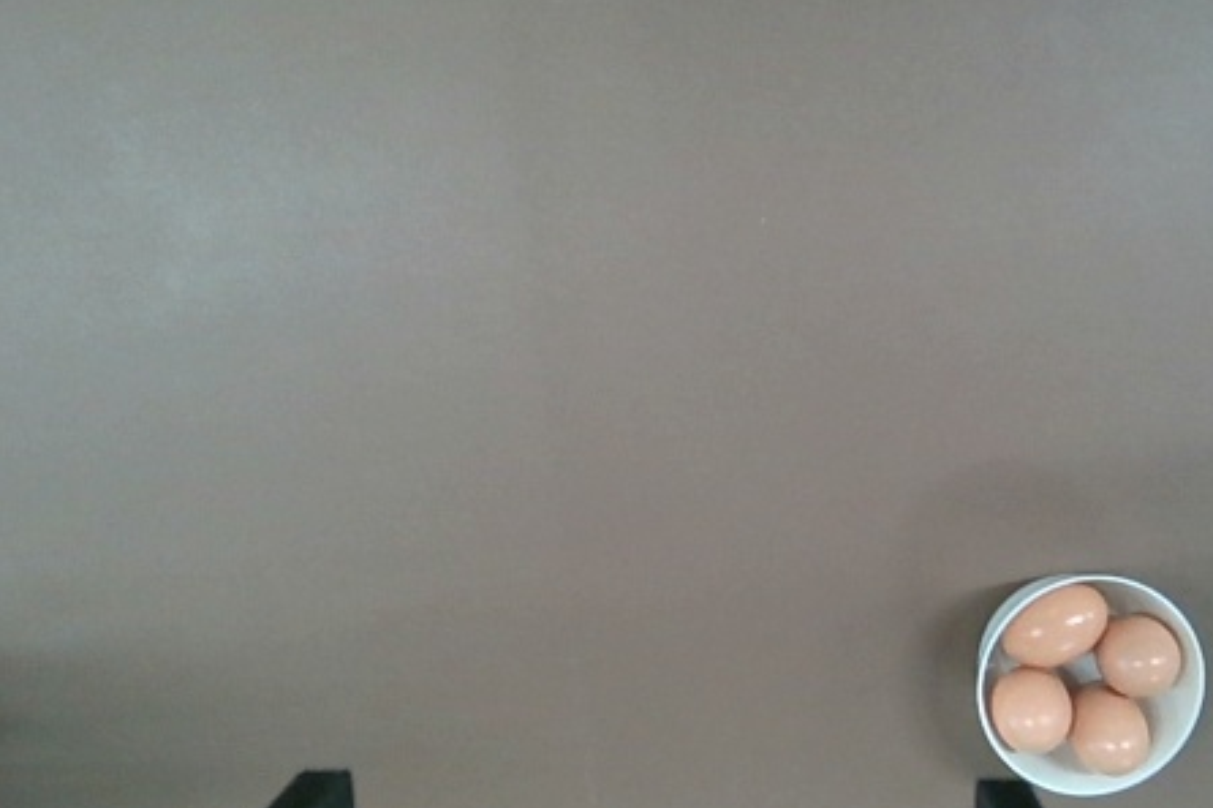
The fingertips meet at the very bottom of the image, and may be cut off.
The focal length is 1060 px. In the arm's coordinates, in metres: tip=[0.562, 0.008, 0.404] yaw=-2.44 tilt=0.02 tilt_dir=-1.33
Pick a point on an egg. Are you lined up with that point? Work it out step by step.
Egg: at (1059, 624)
Spot straight below the gripper: (709, 458)
Error right in the image ≈ 0.178 m
Error up in the image ≈ -0.082 m
Image right, in the arm's axes = (cos(yaw), sin(yaw)) = (cos(-2.44), sin(-2.44)) = (-0.764, -0.645)
Image up, in the arm's axes = (-sin(yaw), cos(yaw)) = (0.645, -0.764)
Move = error right × image right + error up × image up = 0.178 × (-0.764, -0.645) + (-0.082) × (0.645, -0.764) = (-0.189, -0.052) m
New position = tip + move = (0.562, 0.008) + (-0.189, -0.052) = (0.373, -0.044) m
Length of the move = √((-0.189)² + (-0.052)²) = 0.196 m
Lined up (within 0.02 m)? 0.196 ≥ 0.02, so no
